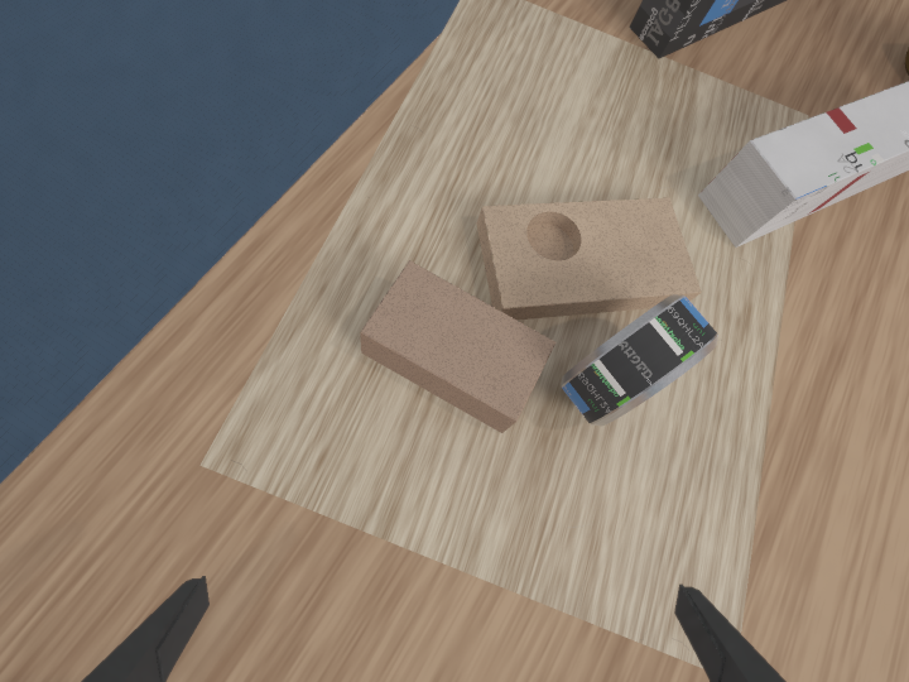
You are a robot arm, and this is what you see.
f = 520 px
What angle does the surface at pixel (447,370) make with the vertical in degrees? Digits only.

89

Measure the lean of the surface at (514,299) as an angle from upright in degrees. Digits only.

89

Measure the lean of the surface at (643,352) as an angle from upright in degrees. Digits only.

64

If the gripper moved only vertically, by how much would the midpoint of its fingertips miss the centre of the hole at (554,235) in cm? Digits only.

21.8

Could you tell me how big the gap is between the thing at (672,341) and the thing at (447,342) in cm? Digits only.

1.2

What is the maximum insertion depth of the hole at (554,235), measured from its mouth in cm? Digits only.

1.4

